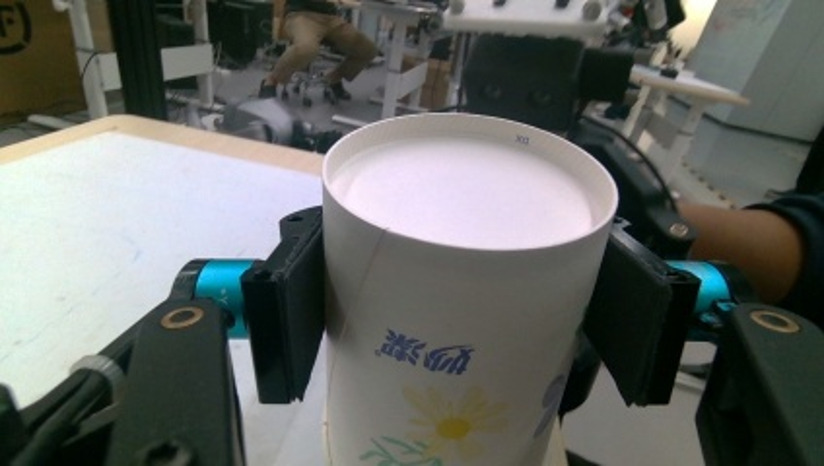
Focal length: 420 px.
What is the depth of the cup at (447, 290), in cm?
7.8
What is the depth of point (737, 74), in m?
3.946
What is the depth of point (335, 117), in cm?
272.0
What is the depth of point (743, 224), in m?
0.242
